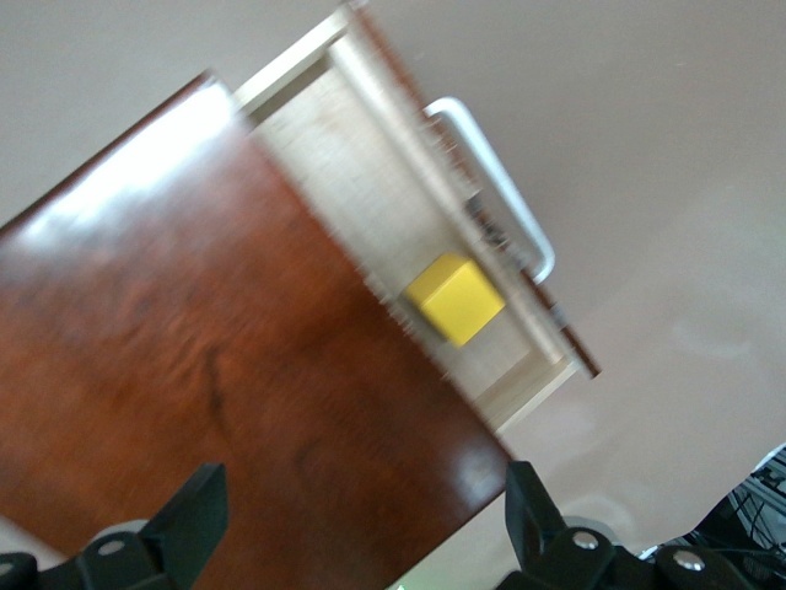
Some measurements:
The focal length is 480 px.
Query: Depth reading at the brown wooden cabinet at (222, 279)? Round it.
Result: It's about 27cm away.
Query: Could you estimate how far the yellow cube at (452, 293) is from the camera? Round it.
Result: Roughly 35cm.
